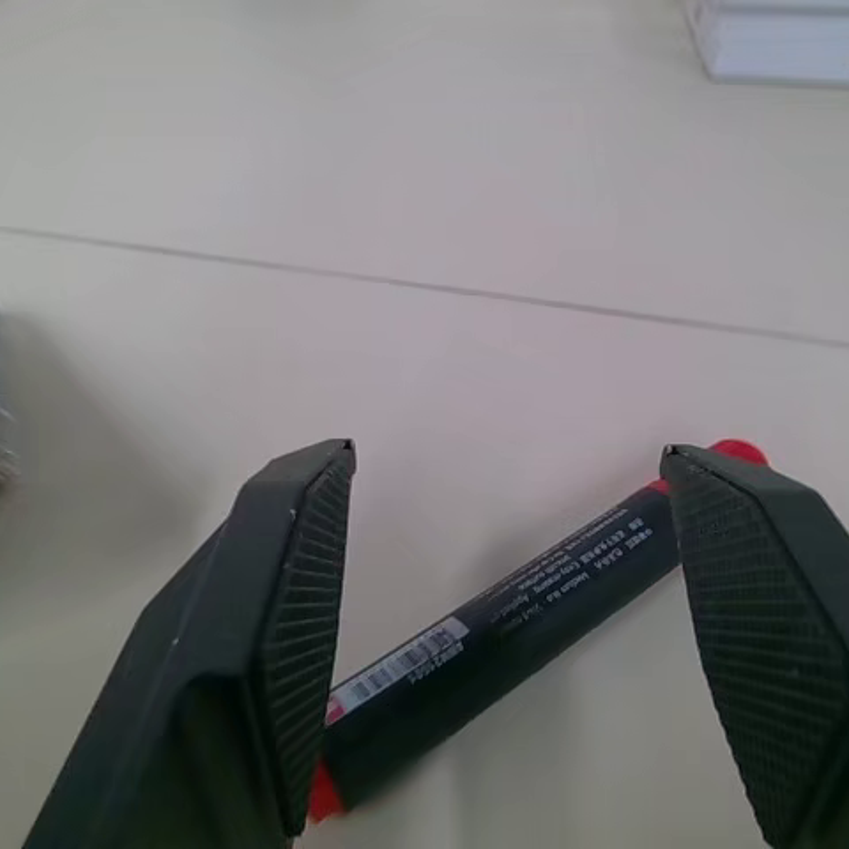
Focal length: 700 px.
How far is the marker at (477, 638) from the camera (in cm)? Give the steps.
Physical size ≈ 1.7 cm
Edges: (455, 610), (514, 687)
Size in the image = √((514 - 455)² + (687 - 610)²) = 97 px
Depth = focal length × physical size / size in the image = 700 × 1.7 / 97 = 12.3 cm
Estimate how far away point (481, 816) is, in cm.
11.5
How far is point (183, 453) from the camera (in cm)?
16.6
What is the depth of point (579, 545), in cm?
13.9
